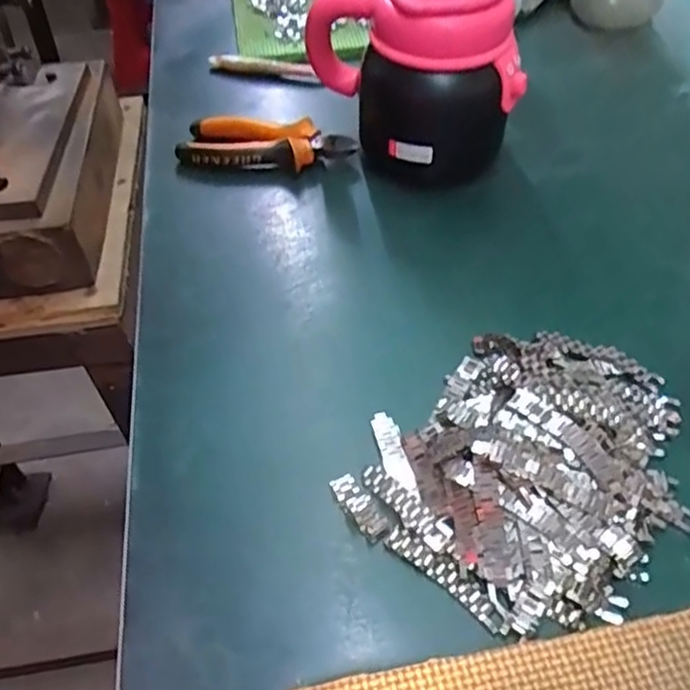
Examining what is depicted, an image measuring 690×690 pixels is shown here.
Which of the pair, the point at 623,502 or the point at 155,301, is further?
the point at 155,301

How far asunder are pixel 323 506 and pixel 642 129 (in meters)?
0.429

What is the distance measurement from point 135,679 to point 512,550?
0.190m

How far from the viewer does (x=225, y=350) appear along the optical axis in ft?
1.450

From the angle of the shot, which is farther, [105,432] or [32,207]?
[105,432]

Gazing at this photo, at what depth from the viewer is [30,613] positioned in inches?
41.42

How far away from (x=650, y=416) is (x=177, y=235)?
35.8 cm

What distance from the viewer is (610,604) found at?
32.5 centimetres

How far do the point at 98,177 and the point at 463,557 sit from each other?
1.235 feet

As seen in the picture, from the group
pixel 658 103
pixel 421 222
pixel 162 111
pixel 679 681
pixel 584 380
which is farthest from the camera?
pixel 162 111

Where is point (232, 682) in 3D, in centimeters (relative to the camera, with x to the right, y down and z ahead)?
(-5.3, 15.8, 31.0)

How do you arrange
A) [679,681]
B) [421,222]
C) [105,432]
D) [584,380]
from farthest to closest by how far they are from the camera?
1. [105,432]
2. [421,222]
3. [584,380]
4. [679,681]

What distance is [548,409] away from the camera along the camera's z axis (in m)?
0.359

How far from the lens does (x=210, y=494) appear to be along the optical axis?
37.4 centimetres

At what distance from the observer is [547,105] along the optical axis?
57.2cm

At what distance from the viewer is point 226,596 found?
338 mm

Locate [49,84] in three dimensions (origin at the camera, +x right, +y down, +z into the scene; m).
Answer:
(-0.246, -0.216, 0.545)

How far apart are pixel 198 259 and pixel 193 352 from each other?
0.092 m

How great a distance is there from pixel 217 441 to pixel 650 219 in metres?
0.363

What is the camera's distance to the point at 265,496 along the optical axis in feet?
1.227

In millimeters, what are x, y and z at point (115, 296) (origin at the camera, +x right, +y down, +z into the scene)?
(-168, -35, 481)

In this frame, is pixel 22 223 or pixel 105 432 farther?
pixel 105 432

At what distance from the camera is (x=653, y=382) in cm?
41.2
